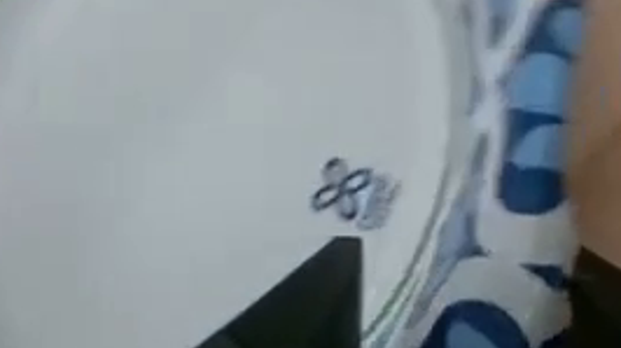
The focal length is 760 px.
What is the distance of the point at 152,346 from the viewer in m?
0.151

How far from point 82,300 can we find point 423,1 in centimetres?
9.0

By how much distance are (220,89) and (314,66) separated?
21 mm

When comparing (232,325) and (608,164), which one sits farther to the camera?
(608,164)

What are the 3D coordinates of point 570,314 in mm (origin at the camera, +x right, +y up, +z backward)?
(31, -16, -87)

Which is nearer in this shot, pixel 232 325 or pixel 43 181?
pixel 232 325

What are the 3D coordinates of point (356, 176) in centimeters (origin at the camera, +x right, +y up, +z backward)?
(0.9, 0.0, -13.8)

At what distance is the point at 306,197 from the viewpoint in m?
0.142

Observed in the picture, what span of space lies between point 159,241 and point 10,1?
2.71 inches

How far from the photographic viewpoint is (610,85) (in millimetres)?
129

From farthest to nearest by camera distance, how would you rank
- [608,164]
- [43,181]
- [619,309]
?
[43,181] → [608,164] → [619,309]

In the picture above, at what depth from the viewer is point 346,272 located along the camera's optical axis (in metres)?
0.091

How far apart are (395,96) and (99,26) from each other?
0.072m

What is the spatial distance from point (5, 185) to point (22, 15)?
0.128 feet

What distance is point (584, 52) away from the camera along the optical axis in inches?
5.24

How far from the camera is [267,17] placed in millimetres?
154

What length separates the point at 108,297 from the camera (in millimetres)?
156

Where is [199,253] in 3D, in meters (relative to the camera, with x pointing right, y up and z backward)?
(-0.021, -0.015, -0.151)

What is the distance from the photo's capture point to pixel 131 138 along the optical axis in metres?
0.161

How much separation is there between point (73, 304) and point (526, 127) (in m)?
0.105

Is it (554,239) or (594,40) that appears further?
(594,40)

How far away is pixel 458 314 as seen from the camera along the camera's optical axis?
87mm

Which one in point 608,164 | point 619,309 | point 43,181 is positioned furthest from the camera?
point 43,181
